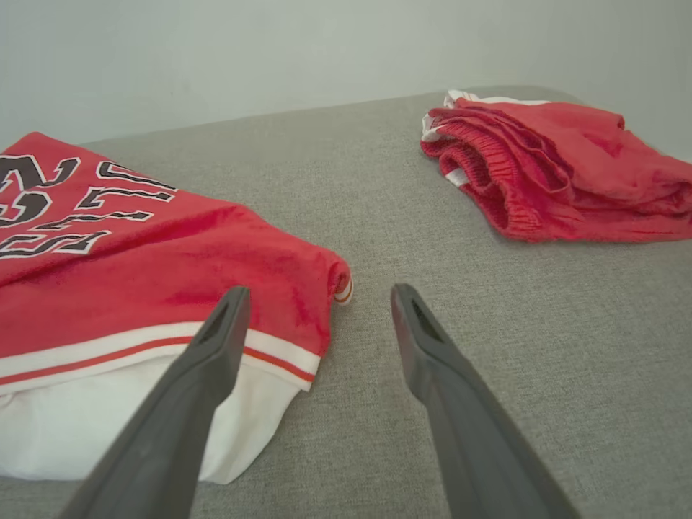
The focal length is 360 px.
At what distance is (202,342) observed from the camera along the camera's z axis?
84 mm

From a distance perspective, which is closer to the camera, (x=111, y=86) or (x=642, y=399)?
(x=642, y=399)

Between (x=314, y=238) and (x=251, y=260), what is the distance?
69 millimetres

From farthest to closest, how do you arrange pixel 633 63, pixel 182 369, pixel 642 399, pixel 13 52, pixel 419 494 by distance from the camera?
pixel 633 63, pixel 13 52, pixel 642 399, pixel 419 494, pixel 182 369

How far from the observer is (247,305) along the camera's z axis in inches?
4.07

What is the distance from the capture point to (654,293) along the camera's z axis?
0.190 m

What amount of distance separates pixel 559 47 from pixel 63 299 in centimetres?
72.2

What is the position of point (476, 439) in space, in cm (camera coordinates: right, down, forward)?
(2.4, 3.3, 6.3)

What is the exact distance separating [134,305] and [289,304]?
78mm

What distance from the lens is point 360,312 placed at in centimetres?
18.7

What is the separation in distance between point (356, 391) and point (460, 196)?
161mm

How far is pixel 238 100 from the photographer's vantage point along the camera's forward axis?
0.562m

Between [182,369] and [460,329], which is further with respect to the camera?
[460,329]

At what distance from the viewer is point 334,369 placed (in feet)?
0.546

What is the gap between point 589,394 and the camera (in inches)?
5.99

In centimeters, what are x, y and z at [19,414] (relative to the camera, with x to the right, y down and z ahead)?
(-14.6, 6.9, 14.0)

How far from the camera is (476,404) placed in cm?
6.8

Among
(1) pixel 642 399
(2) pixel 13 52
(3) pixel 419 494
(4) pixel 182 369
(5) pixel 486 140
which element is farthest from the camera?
(2) pixel 13 52

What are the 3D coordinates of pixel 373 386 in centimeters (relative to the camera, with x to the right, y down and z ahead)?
(1.3, 5.9, 16.0)

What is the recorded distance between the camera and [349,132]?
0.340 meters

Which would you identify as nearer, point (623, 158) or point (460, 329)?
point (460, 329)

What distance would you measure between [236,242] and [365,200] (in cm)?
11.4

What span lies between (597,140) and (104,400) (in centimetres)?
34.3
